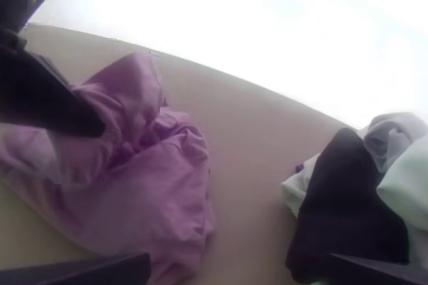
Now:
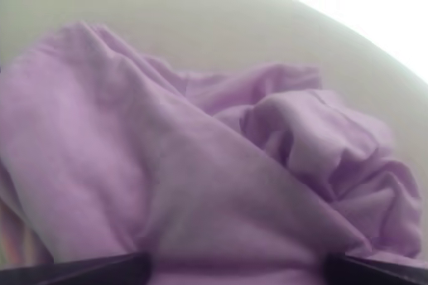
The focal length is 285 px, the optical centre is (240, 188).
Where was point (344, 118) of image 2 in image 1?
[162, 118]
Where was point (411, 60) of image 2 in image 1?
[240, 71]
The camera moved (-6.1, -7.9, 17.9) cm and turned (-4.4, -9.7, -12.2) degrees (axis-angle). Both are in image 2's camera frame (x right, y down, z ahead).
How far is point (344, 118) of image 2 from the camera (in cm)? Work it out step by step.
Same point in image 1: (162, 118)
Lens distortion: too large to triangulate
Depth by eye: about 11.7 cm
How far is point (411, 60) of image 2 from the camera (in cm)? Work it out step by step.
Same point in image 1: (240, 71)
Lens distortion: too large to triangulate
Depth by eye: about 23.2 cm
